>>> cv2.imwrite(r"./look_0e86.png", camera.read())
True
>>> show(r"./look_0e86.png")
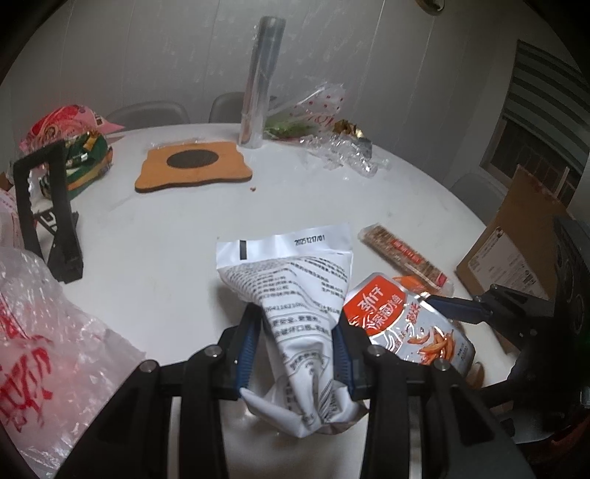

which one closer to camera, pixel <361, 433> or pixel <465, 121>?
Looks like pixel <361, 433>.
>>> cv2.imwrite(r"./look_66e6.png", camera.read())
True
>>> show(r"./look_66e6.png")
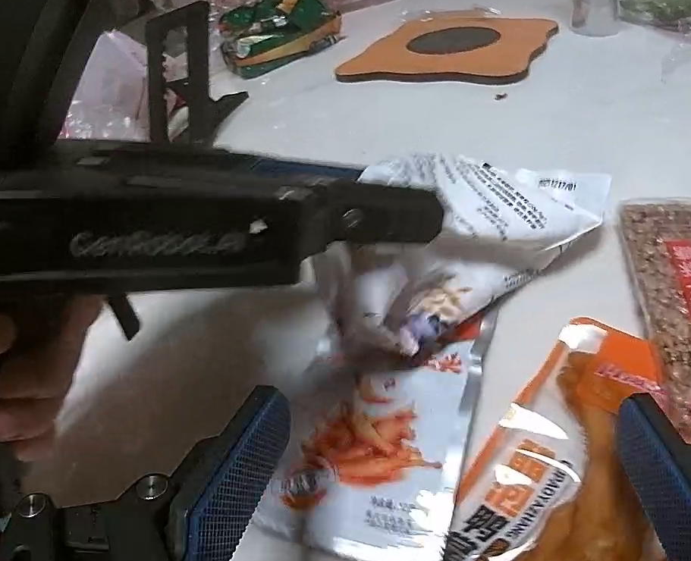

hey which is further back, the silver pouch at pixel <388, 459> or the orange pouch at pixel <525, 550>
Farther: the silver pouch
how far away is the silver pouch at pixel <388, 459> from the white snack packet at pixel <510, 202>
About 10.4 cm, straight-line.
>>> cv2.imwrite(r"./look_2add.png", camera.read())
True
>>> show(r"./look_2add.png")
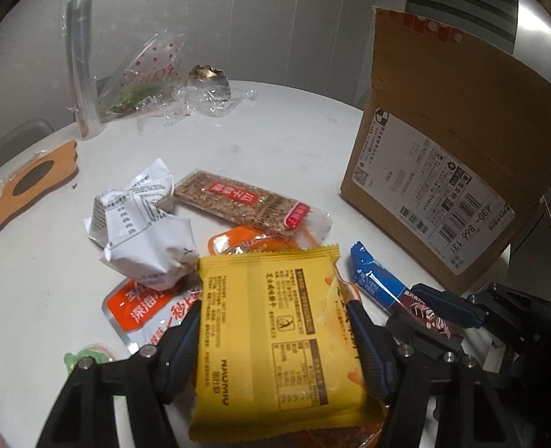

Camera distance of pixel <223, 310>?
It's roughly 9.6 cm from the lens.
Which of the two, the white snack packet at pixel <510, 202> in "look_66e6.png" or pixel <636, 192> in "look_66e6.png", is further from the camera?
My answer is pixel <636, 192> in "look_66e6.png".
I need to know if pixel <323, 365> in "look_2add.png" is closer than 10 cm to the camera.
Yes.
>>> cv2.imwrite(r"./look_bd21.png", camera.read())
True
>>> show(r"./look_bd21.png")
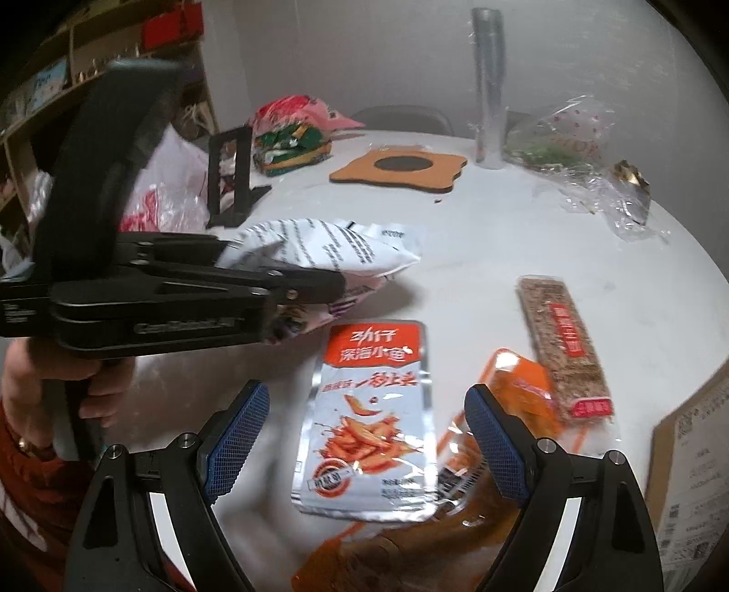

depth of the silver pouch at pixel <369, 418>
Close to 13.3 cm.
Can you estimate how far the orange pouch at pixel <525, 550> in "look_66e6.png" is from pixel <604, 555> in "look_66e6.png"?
About 2.3 cm.
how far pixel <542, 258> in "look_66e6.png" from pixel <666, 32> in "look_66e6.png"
Roughly 39.6 cm.
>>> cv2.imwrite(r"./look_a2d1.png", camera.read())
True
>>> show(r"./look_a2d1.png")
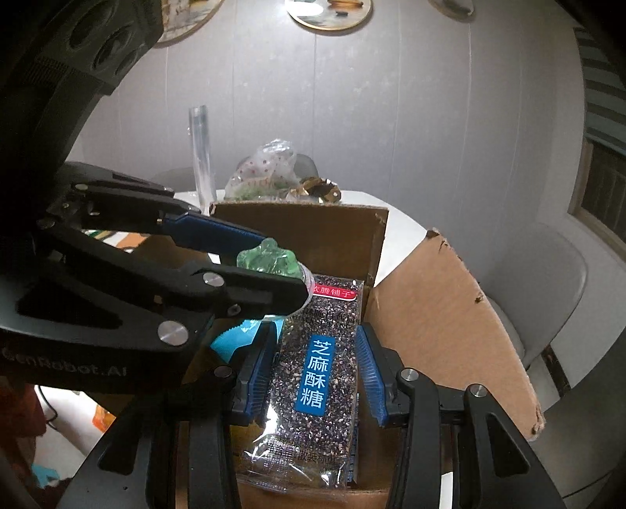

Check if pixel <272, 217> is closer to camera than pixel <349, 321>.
No.
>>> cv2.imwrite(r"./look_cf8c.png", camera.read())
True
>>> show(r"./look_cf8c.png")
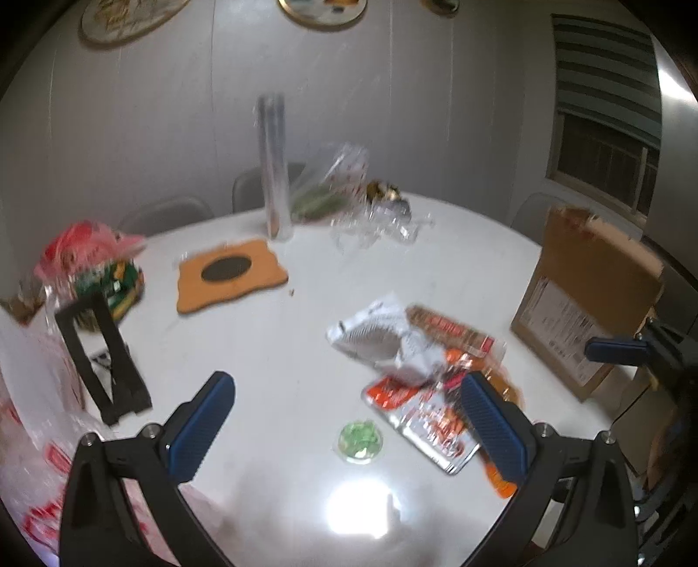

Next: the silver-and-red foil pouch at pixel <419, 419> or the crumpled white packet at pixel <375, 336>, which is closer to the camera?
Closer: the silver-and-red foil pouch
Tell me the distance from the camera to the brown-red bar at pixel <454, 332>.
Roughly 29.3 cm.
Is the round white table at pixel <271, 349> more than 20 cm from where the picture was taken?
Yes.
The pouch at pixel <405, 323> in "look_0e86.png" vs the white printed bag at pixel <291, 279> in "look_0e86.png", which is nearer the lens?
Should be the white printed bag.
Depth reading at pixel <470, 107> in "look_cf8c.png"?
It's 113.1 cm away.
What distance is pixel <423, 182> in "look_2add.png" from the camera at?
I'd estimate 14.5 cm.
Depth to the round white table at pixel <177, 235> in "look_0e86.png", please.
Looks like 21.2 cm.
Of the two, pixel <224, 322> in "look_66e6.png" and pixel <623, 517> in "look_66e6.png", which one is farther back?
Pixel <224, 322> in "look_66e6.png" is further.
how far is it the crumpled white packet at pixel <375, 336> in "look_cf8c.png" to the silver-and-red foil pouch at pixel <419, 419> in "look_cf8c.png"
About 8.8 cm, straight-line.
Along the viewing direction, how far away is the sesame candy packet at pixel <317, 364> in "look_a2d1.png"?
Approximately 10.6 cm.
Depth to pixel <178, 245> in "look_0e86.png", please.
It's 20.3 cm away.
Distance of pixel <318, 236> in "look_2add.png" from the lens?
17.3 cm or so.
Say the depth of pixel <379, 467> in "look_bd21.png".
Close to 11.6 cm.
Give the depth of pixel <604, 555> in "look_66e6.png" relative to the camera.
Somewhere near 9.0 cm.
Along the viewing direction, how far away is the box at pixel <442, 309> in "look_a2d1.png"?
The camera is 11.9 cm from the box at pixel <442, 309> in "look_a2d1.png".
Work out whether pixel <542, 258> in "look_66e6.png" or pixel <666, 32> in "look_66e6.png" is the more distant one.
I think pixel <666, 32> in "look_66e6.png".
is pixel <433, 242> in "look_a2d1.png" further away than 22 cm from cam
No.
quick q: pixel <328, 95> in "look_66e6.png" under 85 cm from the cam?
Yes.
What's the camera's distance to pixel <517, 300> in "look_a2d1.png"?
Estimated at 64.1 cm.
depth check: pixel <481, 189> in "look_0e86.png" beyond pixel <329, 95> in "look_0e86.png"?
Yes.
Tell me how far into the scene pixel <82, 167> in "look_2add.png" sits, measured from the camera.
24.0 cm or so.
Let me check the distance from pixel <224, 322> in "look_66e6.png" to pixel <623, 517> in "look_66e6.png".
About 18.4 cm, straight-line.
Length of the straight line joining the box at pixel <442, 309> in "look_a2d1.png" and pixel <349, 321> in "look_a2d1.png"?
About 5.3 cm, straight-line.
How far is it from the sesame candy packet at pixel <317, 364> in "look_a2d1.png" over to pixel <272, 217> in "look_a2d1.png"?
Estimated: 10.4 cm.
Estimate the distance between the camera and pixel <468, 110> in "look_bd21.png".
That's 77.5 cm.
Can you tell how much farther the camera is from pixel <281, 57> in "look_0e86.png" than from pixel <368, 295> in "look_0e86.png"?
By about 57.3 cm.
